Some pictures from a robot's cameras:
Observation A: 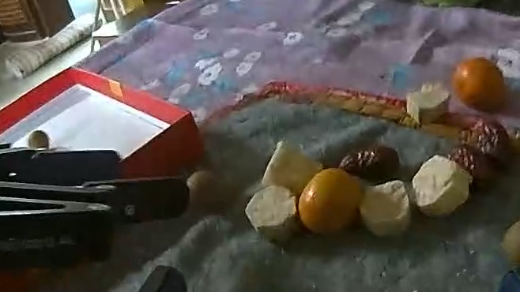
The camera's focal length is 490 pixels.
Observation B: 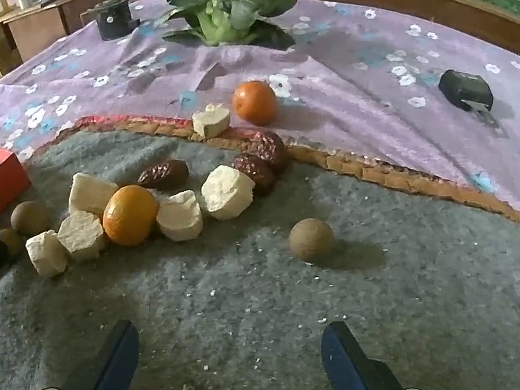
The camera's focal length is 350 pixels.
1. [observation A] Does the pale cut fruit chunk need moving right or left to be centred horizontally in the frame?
Left
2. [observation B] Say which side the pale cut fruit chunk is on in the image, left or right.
Left
